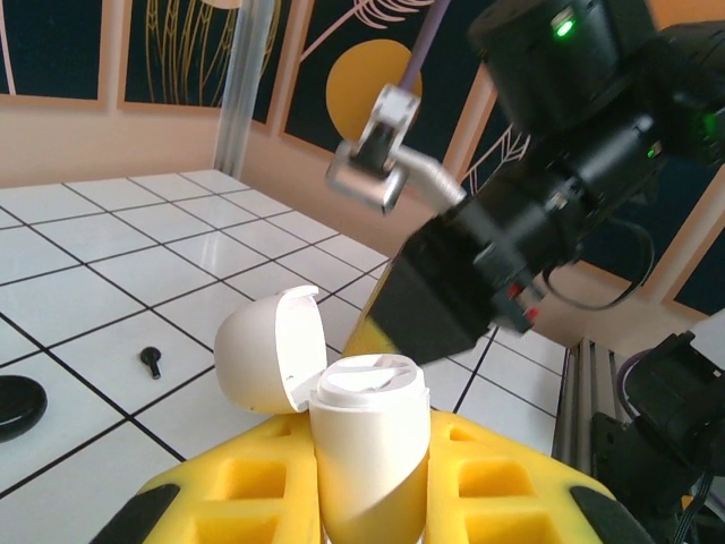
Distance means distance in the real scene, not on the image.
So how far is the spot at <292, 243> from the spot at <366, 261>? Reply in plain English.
About 11.8 cm apart.
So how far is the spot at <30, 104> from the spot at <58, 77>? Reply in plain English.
About 5.0 cm apart.
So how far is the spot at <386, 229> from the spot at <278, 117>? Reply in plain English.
About 29.9 cm apart.
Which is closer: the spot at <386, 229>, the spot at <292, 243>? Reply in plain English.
It looks like the spot at <292, 243> is nearer.
